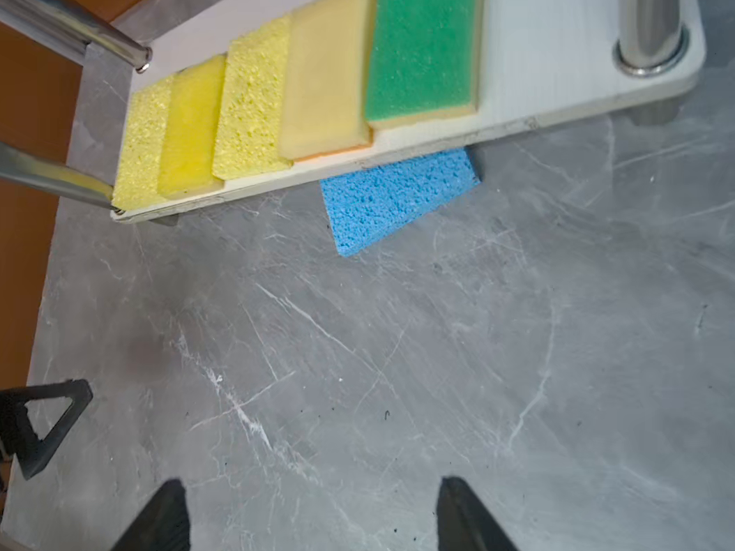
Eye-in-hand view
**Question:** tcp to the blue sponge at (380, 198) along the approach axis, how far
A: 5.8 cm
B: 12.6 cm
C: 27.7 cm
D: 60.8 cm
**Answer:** C

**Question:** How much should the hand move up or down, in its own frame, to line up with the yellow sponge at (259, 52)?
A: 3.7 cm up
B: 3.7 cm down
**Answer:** A

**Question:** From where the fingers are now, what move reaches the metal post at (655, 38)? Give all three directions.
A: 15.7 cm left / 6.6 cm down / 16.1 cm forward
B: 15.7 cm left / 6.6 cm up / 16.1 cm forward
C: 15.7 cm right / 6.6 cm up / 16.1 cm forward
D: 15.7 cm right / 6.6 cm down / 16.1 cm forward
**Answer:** C

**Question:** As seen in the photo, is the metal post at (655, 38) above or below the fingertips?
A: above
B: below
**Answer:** A

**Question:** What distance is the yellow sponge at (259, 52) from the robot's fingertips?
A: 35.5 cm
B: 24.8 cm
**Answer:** A

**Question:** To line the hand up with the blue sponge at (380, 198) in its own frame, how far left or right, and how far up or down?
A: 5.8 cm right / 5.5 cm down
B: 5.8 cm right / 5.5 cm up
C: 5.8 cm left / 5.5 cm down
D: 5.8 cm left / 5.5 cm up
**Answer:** A

